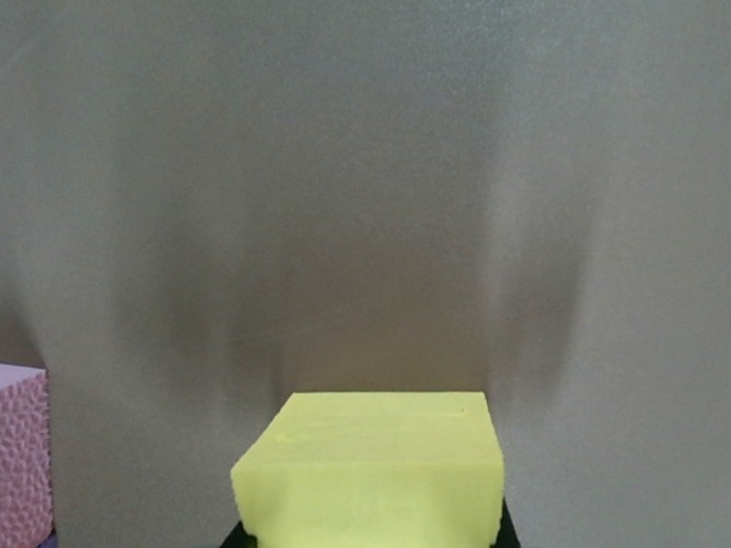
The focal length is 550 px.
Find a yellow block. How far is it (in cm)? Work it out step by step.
Position in the image: (368, 494)
Edge pixels: (247, 529), (497, 529)
Size in the image = 497 - 247 = 250 px
Real size ~ 5.9 cm
Depth = focal length * real size / size in the image = 550 * 5.9 / 250 = 13.0 cm
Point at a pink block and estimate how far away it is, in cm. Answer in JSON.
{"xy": [4, 516], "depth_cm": 16.3}
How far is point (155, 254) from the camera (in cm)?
16.8
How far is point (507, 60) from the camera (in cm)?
15.8
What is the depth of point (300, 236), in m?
0.168
